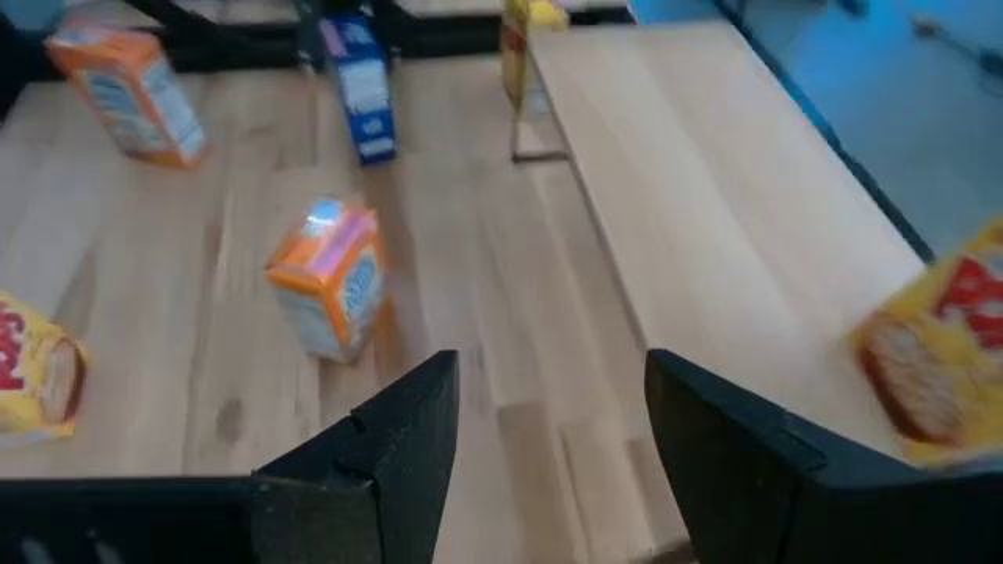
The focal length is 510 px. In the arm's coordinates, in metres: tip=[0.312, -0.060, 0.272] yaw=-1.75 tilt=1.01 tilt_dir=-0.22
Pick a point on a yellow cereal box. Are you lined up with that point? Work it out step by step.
Yellow cereal box: pixel (43, 361)
Where the gripper would land, going straight down: below the image
Offset right in the image ~ -0.319 m
Offset up in the image ~ 0.114 m
Image right, in the arm's axes = (cos(yaw), sin(yaw)) = (cos(-1.75), sin(-1.75)) = (-0.178, -0.984)
Image up, in the arm's axes = (-sin(yaw), cos(yaw)) = (0.984, -0.178)
Move = offset right * image right + offset up * image up = -0.319 * (-0.178, -0.984) + 0.114 * (0.984, -0.178) = (0.169, 0.294) m
Goal = tip + move = (0.312, -0.060) + (0.169, 0.294) = (0.481, 0.234) m
Length of the move = sqrt(0.169**2 + 0.294**2) = 0.339 m
Lined up (within 0.02 m)? 0.339 >= 0.02, so no
